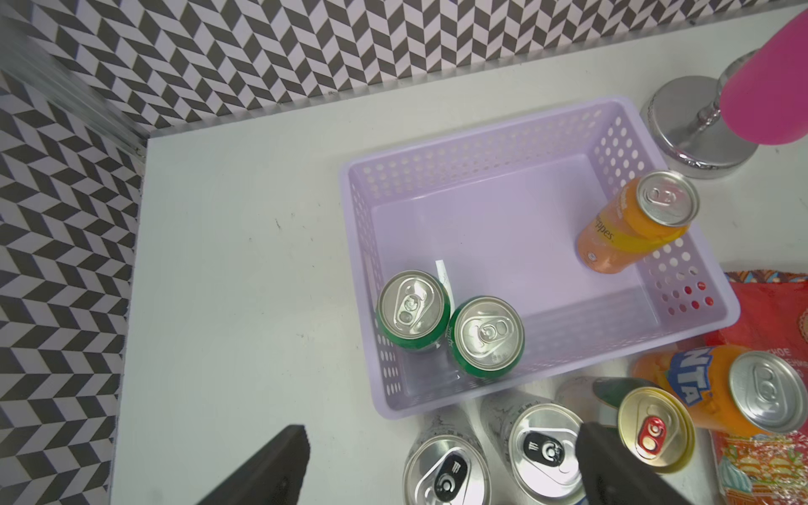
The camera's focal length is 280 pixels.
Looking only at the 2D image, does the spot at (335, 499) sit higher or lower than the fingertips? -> Lower.
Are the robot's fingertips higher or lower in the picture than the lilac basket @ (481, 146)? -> Lower.
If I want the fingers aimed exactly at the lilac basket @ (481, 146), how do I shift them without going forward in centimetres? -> Right: 6.8 centimeters, up: 5.7 centimeters.
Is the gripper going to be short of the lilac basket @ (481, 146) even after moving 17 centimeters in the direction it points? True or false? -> True.
